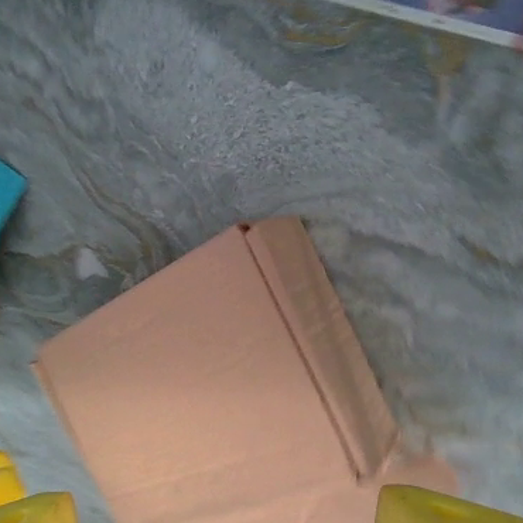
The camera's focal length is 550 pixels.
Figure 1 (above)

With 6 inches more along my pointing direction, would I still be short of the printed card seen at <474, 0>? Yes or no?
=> no
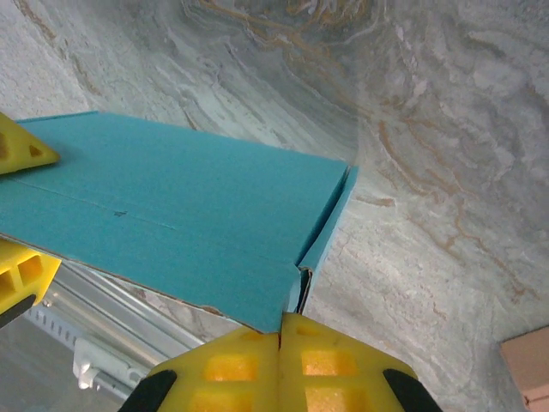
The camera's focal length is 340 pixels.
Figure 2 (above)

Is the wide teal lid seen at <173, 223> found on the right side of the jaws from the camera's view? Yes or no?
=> no
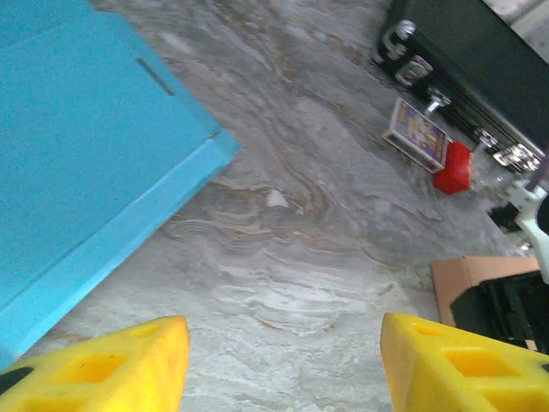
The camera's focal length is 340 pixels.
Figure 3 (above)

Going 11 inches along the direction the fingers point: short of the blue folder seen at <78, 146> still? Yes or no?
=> no
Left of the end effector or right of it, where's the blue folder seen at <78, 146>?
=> left
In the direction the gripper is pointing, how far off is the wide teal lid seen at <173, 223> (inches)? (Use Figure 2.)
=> 1.2
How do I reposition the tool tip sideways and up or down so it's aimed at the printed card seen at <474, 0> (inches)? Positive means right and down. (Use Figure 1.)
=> +3.0, -3.3
